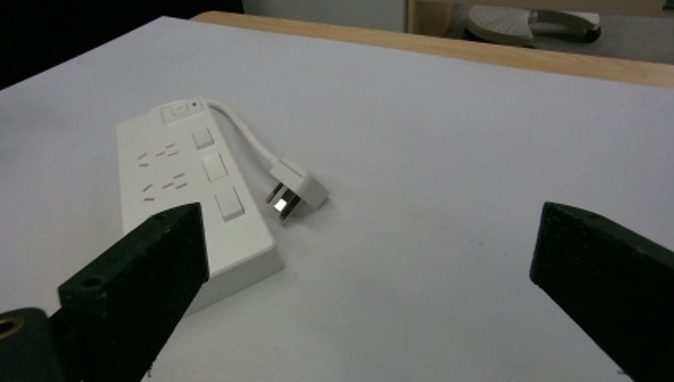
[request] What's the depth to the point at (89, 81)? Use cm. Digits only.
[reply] 44.9
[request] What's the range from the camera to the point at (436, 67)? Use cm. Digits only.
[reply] 37.6
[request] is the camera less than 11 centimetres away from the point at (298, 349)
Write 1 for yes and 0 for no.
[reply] 0
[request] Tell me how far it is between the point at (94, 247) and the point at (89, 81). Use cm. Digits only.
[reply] 31.1
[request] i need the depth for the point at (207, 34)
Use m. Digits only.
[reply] 0.523
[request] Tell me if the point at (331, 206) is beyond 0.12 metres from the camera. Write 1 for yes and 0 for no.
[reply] 1
